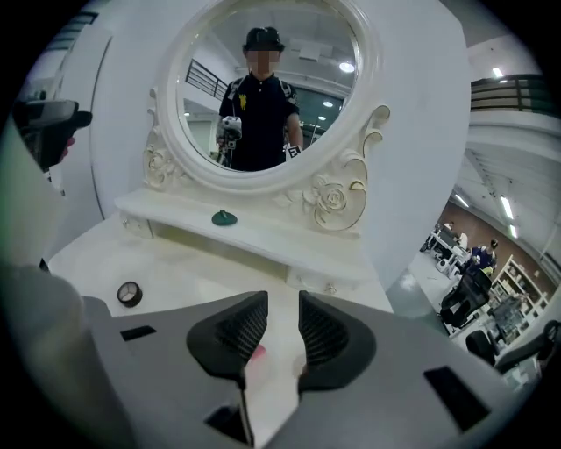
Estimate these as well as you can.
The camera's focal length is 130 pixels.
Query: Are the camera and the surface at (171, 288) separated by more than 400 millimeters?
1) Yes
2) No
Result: 2
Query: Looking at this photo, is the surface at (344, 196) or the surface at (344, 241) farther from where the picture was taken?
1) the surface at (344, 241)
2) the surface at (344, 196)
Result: 1
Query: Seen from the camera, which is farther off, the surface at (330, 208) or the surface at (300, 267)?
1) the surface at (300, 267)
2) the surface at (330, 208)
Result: 2
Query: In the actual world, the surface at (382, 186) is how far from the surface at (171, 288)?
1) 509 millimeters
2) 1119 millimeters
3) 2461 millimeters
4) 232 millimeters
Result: 1
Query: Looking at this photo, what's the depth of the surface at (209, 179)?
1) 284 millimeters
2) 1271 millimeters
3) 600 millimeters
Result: 1
